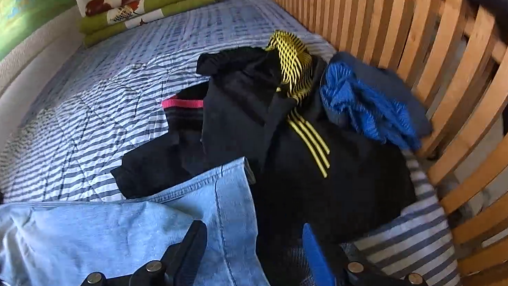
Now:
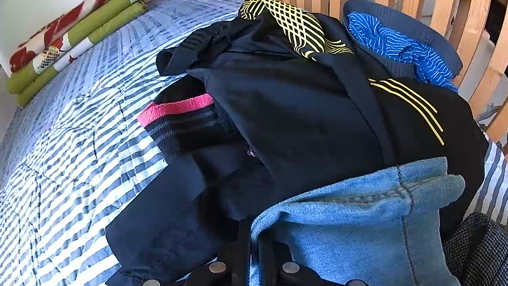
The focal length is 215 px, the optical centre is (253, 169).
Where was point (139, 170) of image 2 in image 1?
[156, 131]
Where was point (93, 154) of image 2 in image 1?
[134, 111]
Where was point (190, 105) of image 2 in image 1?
[191, 104]
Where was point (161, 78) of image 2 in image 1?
[196, 75]
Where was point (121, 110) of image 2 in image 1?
[161, 88]
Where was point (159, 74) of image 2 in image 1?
[195, 71]
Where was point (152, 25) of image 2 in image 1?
[214, 20]
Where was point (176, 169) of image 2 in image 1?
[168, 136]
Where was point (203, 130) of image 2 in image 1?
[193, 120]
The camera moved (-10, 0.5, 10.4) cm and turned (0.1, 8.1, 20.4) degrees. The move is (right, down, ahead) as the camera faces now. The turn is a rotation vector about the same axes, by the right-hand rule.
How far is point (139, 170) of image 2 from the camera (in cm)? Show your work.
Match in image 1: (156, 131)
Lens distortion: too large to triangulate
Depth by eye: about 20.1 cm
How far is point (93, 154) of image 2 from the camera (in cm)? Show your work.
Match in image 1: (134, 111)
Lens distortion: too large to triangulate
Depth by eye: about 23.2 cm
